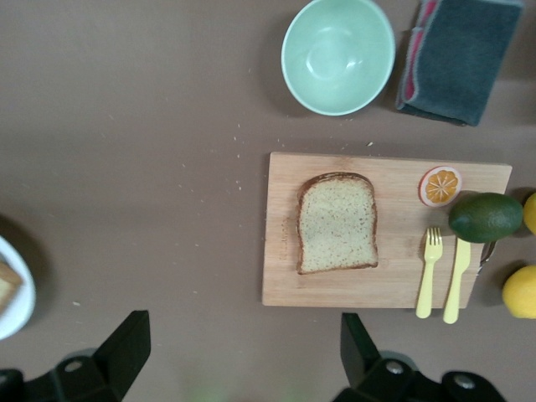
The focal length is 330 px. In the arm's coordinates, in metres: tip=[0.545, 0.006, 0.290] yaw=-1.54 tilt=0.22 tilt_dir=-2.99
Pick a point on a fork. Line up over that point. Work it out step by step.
Fork: at (434, 242)
Where the gripper would land: (253, 174)
Error right in the picture ≈ 0.257 m
Error up in the picture ≈ -0.100 m
Picture right, in the arm's axes = (cos(yaw), sin(yaw)) = (cos(-1.54), sin(-1.54)) = (0.031, -1.000)
Picture up, in the arm's axes = (-sin(yaw), cos(yaw)) = (1.000, 0.031)
Move = error right · picture right + error up · picture up = 0.257 · (0.031, -1.000) + (-0.100) · (1.000, 0.031) = (-0.092, -0.260) m
Target = tip + move = (0.545, 0.006) + (-0.092, -0.260) = (0.453, -0.254) m
Length of the move = √((-0.092)² + (-0.260)²) = 0.276 m
Already lined up (within 0.02 m)? 0.276 ≥ 0.02, so no
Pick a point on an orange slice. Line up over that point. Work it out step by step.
Orange slice: at (440, 186)
Where the gripper would land: (253, 174)
Error right in the picture ≈ 0.252 m
Error up in the picture ≈ -0.016 m
Picture right, in the arm's axes = (cos(yaw), sin(yaw)) = (cos(-1.54), sin(-1.54)) = (0.031, -1.000)
Picture up, in the arm's axes = (-sin(yaw), cos(yaw)) = (1.000, 0.031)
Move = error right · picture right + error up · picture up = 0.252 · (0.031, -1.000) + (-0.016) · (1.000, 0.031) = (-0.008, -0.252) m
Target = tip + move = (0.545, 0.006) + (-0.008, -0.252) = (0.537, -0.246) m
Length of the move = √((-0.008)² + (-0.252)²) = 0.252 m
Already lined up (within 0.02 m)? 0.252 ≥ 0.02, so no
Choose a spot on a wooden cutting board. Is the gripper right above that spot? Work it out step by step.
Wooden cutting board: at (389, 285)
Where the gripper would land: (253, 174)
Error right in the picture ≈ 0.205 m
Error up in the picture ≈ -0.176 m
Picture right, in the arm's axes = (cos(yaw), sin(yaw)) = (cos(-1.54), sin(-1.54)) = (0.031, -1.000)
Picture up, in the arm's axes = (-sin(yaw), cos(yaw)) = (1.000, 0.031)
Move = error right · picture right + error up · picture up = 0.205 · (0.031, -1.000) + (-0.176) · (1.000, 0.031) = (-0.170, -0.210) m
Target = tip + move = (0.545, 0.006) + (-0.170, -0.210) = (0.375, -0.204) m
Length of the move = √((-0.170)² + (-0.210)²) = 0.270 m
Lined up (within 0.02 m)? 0.270 ≥ 0.02, so no
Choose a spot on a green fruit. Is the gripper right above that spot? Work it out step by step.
Green fruit: at (482, 217)
Where the gripper would land: (253, 174)
Error right in the picture ≈ 0.282 m
Error up in the picture ≈ -0.041 m
Picture right, in the arm's axes = (cos(yaw), sin(yaw)) = (cos(-1.54), sin(-1.54)) = (0.031, -1.000)
Picture up, in the arm's axes = (-sin(yaw), cos(yaw)) = (1.000, 0.031)
Move = error right · picture right + error up · picture up = 0.282 · (0.031, -1.000) + (-0.041) · (1.000, 0.031) = (-0.032, -0.283) m
Target = tip + move = (0.545, 0.006) + (-0.032, -0.283) = (0.513, -0.277) m
Length of the move = √((-0.032)² + (-0.283)²) = 0.285 m
Lined up (within 0.02 m)? 0.285 ≥ 0.02, so no
